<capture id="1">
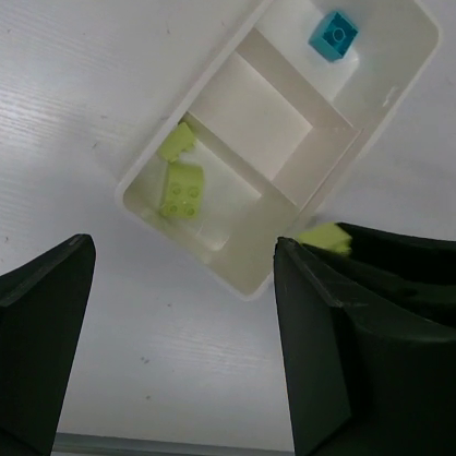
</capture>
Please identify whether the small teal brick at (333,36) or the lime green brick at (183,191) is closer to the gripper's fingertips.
The lime green brick.
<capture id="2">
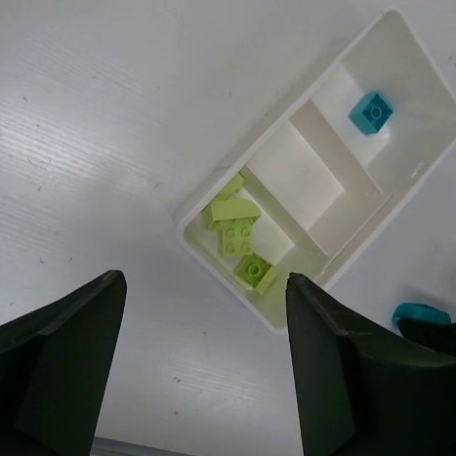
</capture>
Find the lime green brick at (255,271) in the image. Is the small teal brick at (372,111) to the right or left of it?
Right.
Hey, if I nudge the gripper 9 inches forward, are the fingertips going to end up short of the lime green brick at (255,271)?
No.
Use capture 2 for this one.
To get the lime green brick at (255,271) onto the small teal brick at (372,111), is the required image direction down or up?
Up.
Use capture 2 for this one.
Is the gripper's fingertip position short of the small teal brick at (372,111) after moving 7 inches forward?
Yes.
